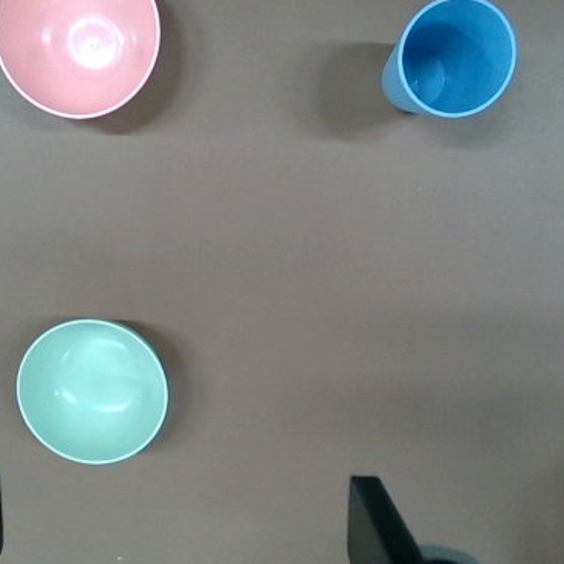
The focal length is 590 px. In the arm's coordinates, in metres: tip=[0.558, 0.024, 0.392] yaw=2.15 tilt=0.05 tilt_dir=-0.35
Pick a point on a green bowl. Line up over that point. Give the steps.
Green bowl: at (90, 376)
Spot straight below the gripper: (220, 275)
Offset right in the picture: about -0.126 m
Offset up in the picture: about -0.098 m
Picture right, in the arm's axes = (cos(yaw), sin(yaw)) = (cos(2.15), sin(2.15)) = (-0.547, 0.837)
Picture up, in the arm's axes = (-sin(yaw), cos(yaw)) = (-0.837, -0.547)
Move = offset right * picture right + offset up * picture up = -0.126 * (-0.547, 0.837) + (-0.098) * (-0.837, -0.547) = (0.151, -0.052) m
Goal = tip + move = (0.558, 0.024) + (0.151, -0.052) = (0.709, -0.028) m
Distance to move = sqrt(0.151^2 + (-0.052)^2) = 0.160 m
Lined up already (within 0.02 m)? 0.160 >= 0.02, so no
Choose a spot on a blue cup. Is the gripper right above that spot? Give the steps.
Blue cup: at (454, 55)
Spot straight below the gripper: (220, 275)
Offset right in the picture: about 0.195 m
Offset up in the picture: about 0.188 m
Picture right, in the arm's axes = (cos(yaw), sin(yaw)) = (cos(2.15), sin(2.15)) = (-0.547, 0.837)
Picture up, in the arm's axes = (-sin(yaw), cos(yaw)) = (-0.837, -0.547)
Move = offset right * picture right + offset up * picture up = 0.195 * (-0.547, 0.837) + 0.188 * (-0.837, -0.547) = (-0.264, 0.060) m
Goal = tip + move = (0.558, 0.024) + (-0.264, 0.060) = (0.294, 0.084) m
Distance to move = sqrt((-0.264)^2 + 0.060^2) = 0.271 m
Lined up (within 0.02 m)? 0.271 >= 0.02, so no
